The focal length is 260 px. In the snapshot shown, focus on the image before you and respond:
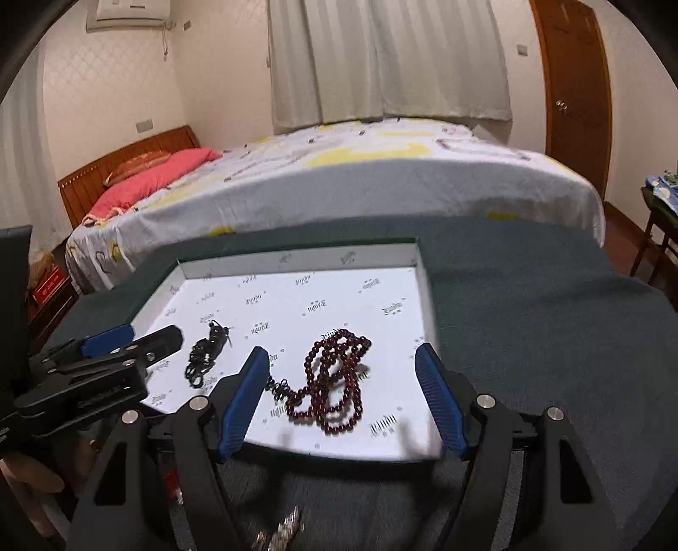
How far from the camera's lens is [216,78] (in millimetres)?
1403

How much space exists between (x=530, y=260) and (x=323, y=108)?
5.613ft

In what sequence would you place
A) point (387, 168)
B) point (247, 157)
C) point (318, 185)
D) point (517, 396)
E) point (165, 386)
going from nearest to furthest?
1. point (517, 396)
2. point (165, 386)
3. point (387, 168)
4. point (318, 185)
5. point (247, 157)

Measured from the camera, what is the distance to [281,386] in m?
0.182

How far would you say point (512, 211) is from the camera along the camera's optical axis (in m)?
0.385

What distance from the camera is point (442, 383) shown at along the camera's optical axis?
8.5 centimetres

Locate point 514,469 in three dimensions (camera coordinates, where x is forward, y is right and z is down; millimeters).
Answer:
(102, 106, 114)

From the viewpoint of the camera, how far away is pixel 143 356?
0.116 meters

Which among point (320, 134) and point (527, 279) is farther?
point (320, 134)

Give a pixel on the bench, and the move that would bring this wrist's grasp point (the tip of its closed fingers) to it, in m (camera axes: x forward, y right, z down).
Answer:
(529,318), offset (0.061, 0.169, -0.006)

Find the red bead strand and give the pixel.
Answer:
(334, 382)

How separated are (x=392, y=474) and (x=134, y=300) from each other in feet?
1.431

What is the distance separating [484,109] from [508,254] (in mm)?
1663

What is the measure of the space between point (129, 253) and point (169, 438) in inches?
34.60

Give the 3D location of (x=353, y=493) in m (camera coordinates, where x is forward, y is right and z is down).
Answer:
(0.117, 0.007, 0.122)

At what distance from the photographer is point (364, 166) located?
1.375 ft

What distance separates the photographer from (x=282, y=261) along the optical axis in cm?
29.6

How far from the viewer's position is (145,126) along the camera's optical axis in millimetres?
1273

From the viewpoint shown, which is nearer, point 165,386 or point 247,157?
point 165,386
